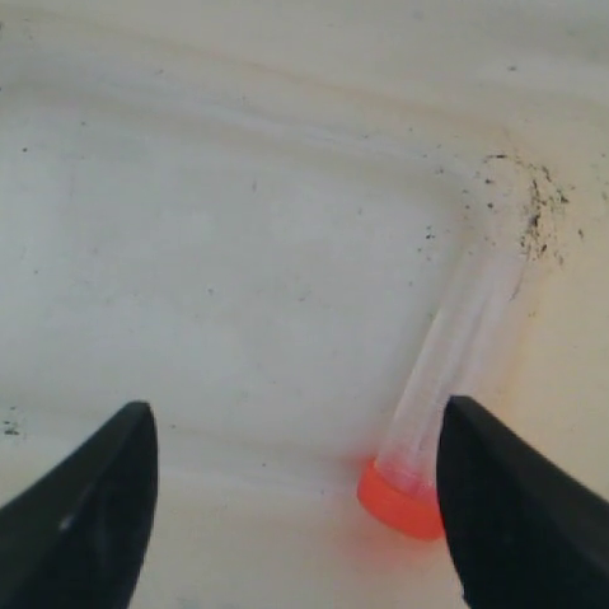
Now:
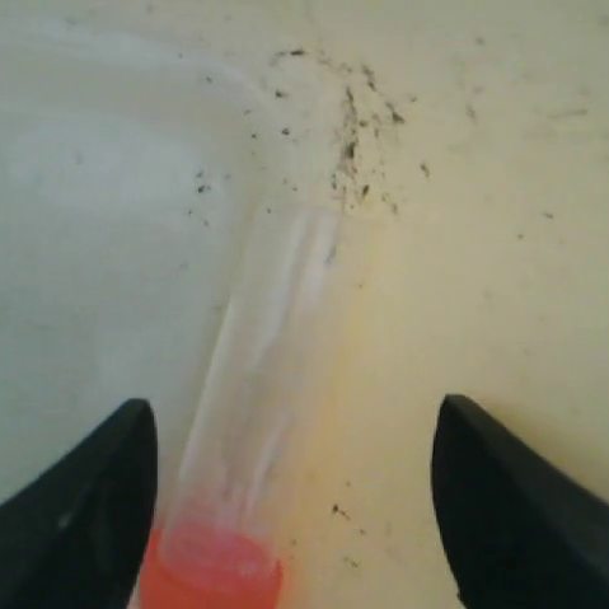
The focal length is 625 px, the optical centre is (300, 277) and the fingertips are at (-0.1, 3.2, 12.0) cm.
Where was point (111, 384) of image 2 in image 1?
[358, 351]
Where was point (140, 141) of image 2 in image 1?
[393, 204]
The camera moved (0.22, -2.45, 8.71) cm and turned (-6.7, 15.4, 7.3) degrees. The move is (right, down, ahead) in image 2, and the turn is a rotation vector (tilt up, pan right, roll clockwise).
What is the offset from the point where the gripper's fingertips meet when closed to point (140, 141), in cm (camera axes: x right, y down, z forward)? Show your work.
Match in image 1: (393, 204)
Lens distortion: small
With the camera's turn undone = (393, 204) rotated by (6.7, -15.4, -7.3) degrees = (209, 128)
Parallax in x = 209 − 140 = 69 px
Pixels from centre = 209 − 300 = -91 px
Depth = (focal length × move right − pixels from centre × move ahead) ÷ parallax = (625 × 0.22 − (-91) × 8.71) ÷ 69 = (137.5 − (-792.61)) ÷ 69 = 930.11 ÷ 69 = 13.5 cm
Right of the camera = (x − centre x) × depth ÷ focal length = (140 − 300) × 13.5 ÷ 625 = -3.5 cm
Down from the camera = (y − centre y) × depth ÷ focal length = (141 − 277) × 13.5 ÷ 625 = -2.9 cm
Offset = (right, down, depth) − fingertips = (-3.5, -2.9, 13.5) − (-0.1, 3.2, 12.0) = (-3.4, -6.1, 1.5) cm
Is that point where the fingertips would close? no
